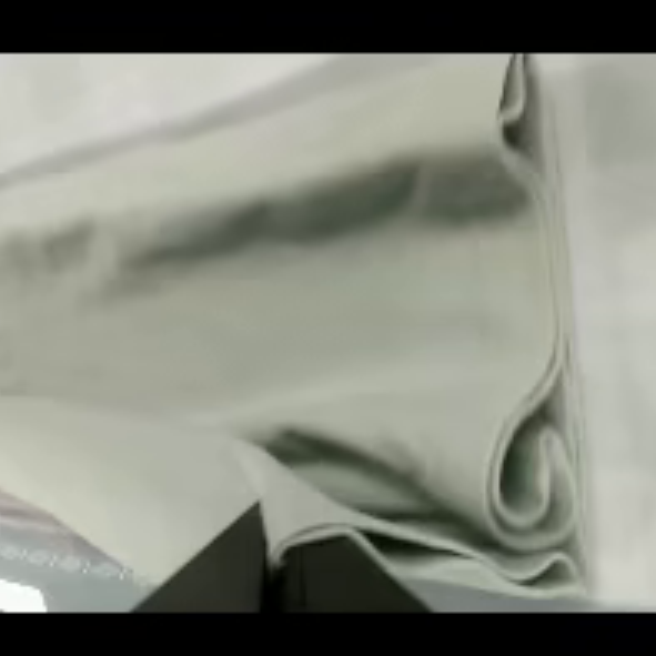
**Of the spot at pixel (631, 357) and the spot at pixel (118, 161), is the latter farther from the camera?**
Yes

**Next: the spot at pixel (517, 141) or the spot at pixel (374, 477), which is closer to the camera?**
Should be the spot at pixel (517, 141).

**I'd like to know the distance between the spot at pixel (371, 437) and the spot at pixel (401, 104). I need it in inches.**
About 4.5 in apart.

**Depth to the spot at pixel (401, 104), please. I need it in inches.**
The camera is 9.6 in from the spot at pixel (401, 104).

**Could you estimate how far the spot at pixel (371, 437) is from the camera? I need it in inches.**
Roughly 10.8 in from the viewpoint.

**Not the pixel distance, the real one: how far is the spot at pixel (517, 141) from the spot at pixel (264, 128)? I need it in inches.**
I get 3.7 in.

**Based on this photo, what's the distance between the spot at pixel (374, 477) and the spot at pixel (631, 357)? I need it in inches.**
3.9 in or so.

